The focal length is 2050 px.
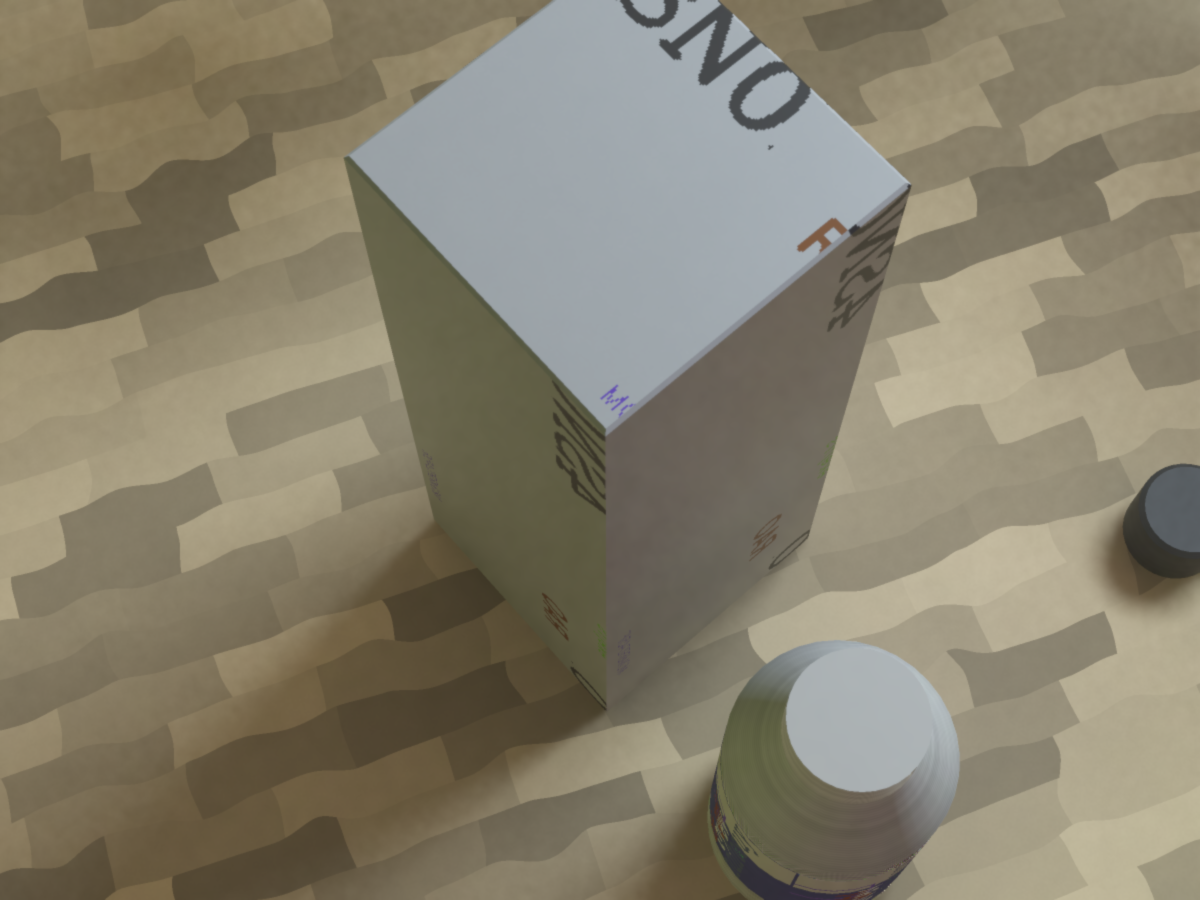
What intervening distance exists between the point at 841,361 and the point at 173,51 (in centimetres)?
27.1

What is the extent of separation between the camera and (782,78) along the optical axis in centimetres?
36.9

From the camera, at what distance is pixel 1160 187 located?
58.9cm

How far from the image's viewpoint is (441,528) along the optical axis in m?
0.553

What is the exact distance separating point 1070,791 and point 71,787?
0.257 metres

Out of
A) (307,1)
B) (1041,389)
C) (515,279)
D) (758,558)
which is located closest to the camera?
(515,279)

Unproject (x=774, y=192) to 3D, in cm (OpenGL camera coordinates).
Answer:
(3.1, 4.5, -36.1)

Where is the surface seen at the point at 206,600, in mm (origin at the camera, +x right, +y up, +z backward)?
(-105, -40, -547)

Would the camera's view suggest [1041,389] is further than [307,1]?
No

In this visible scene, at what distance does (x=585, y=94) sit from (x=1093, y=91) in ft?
0.910

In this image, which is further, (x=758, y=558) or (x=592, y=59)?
(x=758, y=558)

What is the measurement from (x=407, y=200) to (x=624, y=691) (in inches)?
8.05

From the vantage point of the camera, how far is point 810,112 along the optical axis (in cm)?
36.6

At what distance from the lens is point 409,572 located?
1.802ft

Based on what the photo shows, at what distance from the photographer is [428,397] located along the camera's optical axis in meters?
0.447

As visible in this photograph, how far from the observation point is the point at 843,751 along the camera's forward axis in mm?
418

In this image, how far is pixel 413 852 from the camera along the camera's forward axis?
523 millimetres

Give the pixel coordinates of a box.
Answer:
(625, 314)
